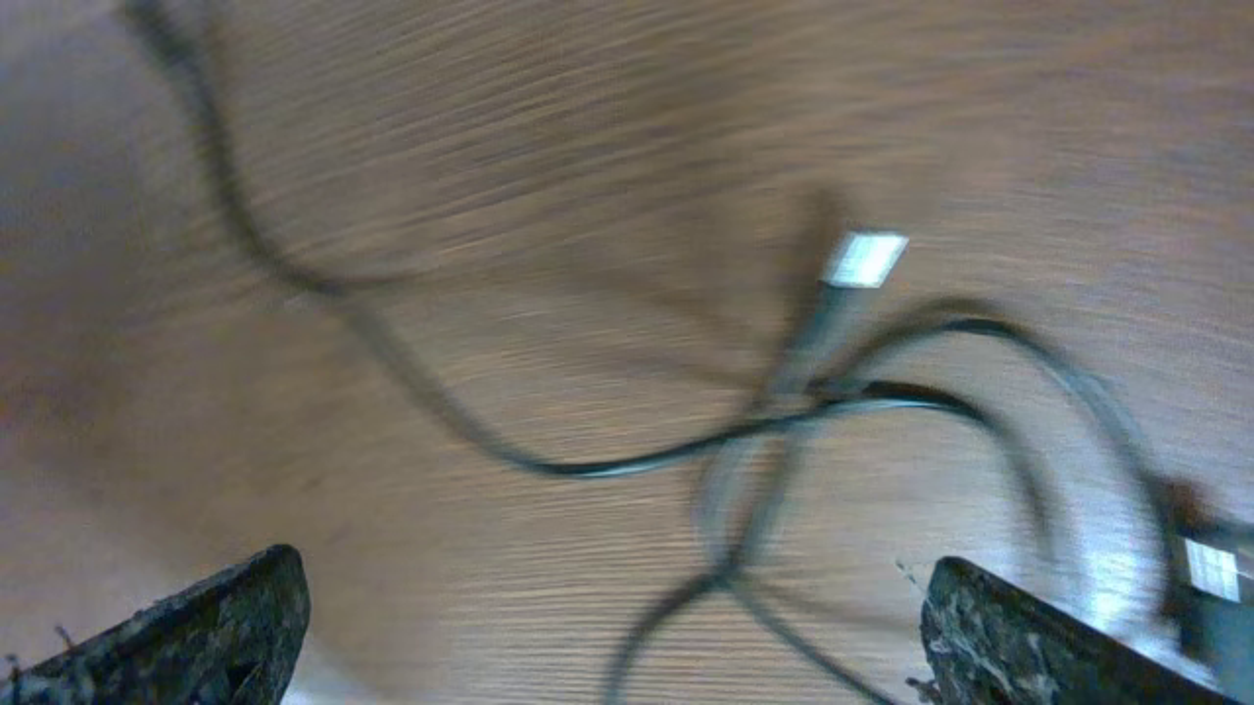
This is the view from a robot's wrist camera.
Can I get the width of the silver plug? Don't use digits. Thirteen millimetres
